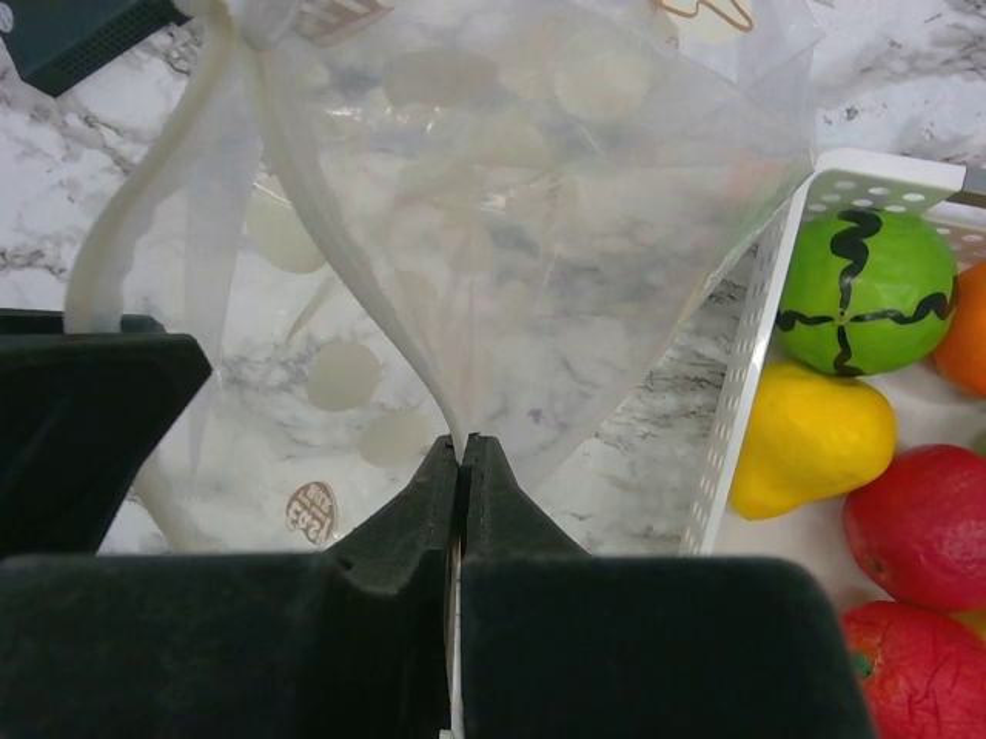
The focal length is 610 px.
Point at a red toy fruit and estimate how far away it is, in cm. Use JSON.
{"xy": [915, 522], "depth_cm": 26.7}
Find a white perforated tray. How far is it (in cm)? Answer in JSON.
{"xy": [935, 414], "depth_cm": 32.5}
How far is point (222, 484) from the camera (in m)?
0.388
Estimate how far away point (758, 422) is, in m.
0.291
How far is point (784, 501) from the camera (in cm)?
30.5
